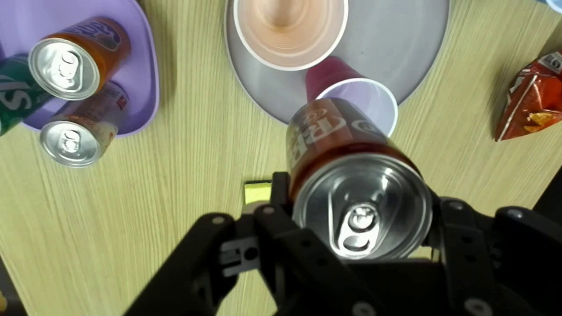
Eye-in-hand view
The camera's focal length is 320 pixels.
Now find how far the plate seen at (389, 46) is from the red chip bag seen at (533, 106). Around 0.212 m, point to point.
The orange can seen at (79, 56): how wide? I'd say 0.060 m.
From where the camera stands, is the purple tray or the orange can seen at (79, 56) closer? Pretty sure it's the orange can.
